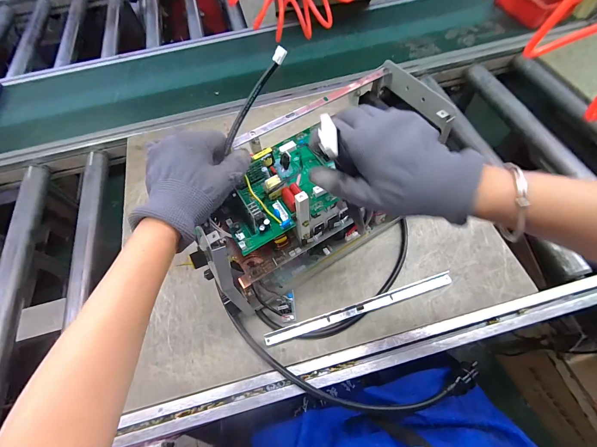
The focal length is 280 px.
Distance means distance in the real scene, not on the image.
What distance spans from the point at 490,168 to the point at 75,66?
1.177 meters

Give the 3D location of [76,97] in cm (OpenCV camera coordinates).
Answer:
(-62.4, -35.5, 78.5)

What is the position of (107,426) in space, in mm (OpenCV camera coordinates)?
(-135, 144, 197)

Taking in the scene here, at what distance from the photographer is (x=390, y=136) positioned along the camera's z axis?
22.8 centimetres

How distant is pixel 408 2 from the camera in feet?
3.003

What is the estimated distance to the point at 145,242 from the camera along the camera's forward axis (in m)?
0.232

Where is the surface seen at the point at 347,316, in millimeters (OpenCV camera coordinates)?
(79, 149, 445)

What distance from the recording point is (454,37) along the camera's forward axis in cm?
82.5

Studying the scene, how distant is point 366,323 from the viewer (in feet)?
1.471

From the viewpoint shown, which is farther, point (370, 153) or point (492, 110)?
point (492, 110)

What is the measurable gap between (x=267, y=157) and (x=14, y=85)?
3.259 feet

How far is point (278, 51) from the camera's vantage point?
27.6 cm

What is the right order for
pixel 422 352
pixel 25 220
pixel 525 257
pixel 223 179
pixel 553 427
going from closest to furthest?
pixel 223 179
pixel 422 352
pixel 525 257
pixel 25 220
pixel 553 427

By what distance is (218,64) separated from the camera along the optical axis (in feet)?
2.754

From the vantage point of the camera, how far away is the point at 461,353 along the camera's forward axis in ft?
3.302

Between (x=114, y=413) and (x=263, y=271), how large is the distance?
0.226 m

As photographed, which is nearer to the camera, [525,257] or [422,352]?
[422,352]

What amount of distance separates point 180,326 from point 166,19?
1.745 metres

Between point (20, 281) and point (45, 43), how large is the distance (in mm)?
1032

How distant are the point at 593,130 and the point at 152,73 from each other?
116.0cm

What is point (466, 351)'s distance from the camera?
39.22 inches

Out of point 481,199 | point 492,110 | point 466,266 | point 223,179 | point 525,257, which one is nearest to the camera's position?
point 481,199
